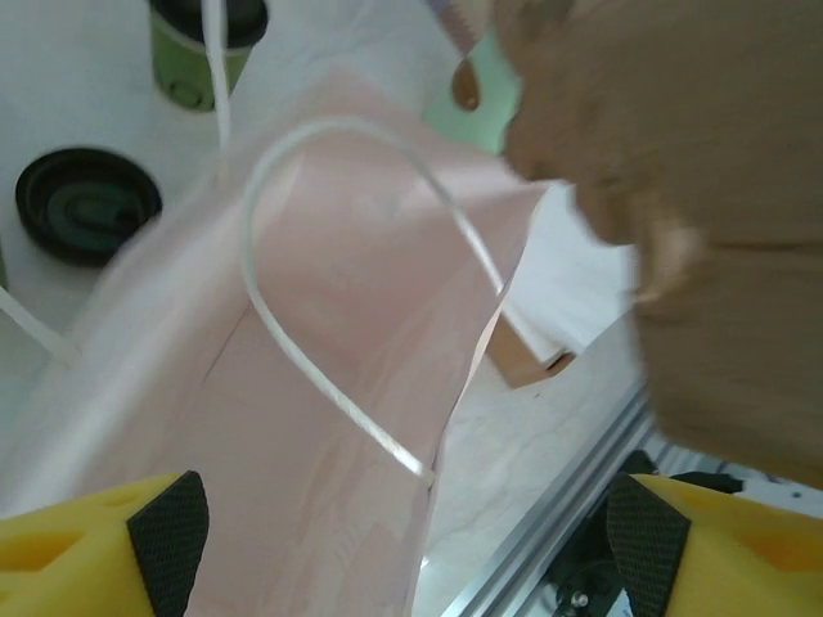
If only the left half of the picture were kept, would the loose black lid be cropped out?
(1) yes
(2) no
2
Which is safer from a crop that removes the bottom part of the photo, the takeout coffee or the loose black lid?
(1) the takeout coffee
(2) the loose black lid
1
